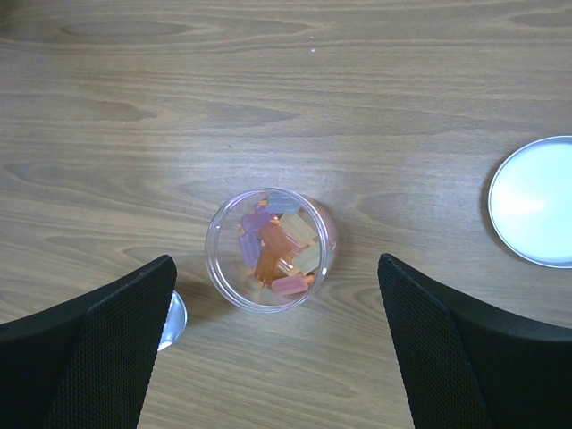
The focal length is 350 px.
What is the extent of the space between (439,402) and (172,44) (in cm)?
34.0

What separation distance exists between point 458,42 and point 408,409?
27.2 centimetres

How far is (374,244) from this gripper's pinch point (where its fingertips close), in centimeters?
13.7

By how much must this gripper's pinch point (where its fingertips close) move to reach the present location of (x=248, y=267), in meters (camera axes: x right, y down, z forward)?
(-0.027, 0.022, 0.135)

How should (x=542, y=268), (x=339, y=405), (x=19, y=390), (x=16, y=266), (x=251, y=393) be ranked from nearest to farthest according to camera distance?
(x=19, y=390) → (x=542, y=268) → (x=339, y=405) → (x=251, y=393) → (x=16, y=266)

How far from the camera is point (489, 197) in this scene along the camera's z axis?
237 millimetres

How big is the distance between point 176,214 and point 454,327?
0.898 feet

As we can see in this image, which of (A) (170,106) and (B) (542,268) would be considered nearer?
(B) (542,268)

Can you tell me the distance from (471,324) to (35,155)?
1.406 feet

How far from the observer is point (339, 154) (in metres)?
0.275

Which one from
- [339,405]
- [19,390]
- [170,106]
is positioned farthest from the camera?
[170,106]

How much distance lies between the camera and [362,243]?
0.269 meters

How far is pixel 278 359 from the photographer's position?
28.7cm

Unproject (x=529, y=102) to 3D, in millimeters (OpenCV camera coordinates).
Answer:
(166, -79, 239)

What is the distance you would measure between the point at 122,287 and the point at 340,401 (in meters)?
0.225

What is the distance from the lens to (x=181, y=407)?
0.311 metres

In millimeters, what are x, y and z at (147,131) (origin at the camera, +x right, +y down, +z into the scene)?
(-132, -79, 325)

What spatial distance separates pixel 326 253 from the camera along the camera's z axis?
8.73 inches

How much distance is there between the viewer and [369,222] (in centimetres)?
26.8

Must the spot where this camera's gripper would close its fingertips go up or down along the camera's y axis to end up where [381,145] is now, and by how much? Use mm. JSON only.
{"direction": "up", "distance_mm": 74}

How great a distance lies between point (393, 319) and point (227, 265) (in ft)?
0.533

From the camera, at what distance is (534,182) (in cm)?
23.5

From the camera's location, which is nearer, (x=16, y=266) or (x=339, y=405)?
(x=339, y=405)

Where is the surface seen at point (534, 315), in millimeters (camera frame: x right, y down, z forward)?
(168, 67, 236)

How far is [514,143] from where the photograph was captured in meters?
0.241

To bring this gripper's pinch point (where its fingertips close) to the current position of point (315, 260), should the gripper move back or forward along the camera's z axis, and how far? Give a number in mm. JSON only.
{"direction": "forward", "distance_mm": 104}
